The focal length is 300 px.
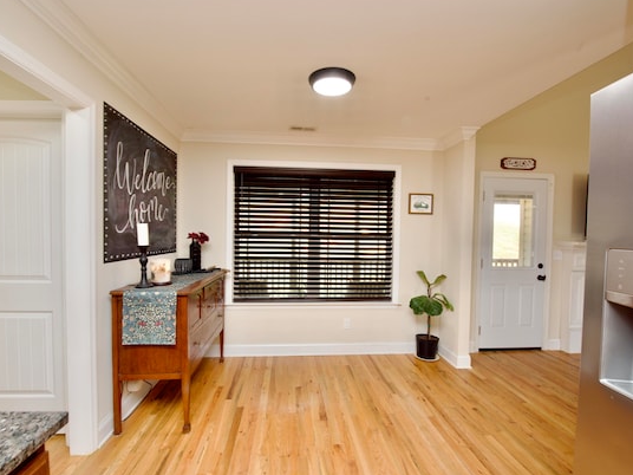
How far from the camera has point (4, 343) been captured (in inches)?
72.3

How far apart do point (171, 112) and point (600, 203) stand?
2967 mm

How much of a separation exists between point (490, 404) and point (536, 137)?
2.94 metres

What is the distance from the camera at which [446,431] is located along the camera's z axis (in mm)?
2078

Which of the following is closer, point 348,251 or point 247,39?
point 247,39

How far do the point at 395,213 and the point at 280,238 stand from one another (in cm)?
134

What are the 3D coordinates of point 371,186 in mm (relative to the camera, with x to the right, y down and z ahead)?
(622, -588, 3427)

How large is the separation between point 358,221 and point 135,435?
2.71 metres

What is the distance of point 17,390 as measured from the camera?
1861 millimetres

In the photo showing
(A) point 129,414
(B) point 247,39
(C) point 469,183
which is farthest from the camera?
(C) point 469,183

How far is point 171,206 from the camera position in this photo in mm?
2892

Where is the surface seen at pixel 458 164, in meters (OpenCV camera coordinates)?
(1.47, -0.75, 3.13)

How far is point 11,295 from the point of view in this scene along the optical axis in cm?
183

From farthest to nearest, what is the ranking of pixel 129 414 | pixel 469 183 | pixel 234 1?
pixel 469 183, pixel 129 414, pixel 234 1

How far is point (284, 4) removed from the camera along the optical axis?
1.40 meters

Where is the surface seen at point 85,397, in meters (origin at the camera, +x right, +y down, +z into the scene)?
(-1.40, 0.97, 1.74)

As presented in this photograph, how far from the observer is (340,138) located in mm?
3254

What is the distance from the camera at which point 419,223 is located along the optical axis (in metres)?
3.48

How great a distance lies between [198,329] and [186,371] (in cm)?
34

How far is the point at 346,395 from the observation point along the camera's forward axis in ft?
8.20

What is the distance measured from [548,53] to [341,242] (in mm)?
2258

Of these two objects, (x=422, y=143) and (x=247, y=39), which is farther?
(x=422, y=143)
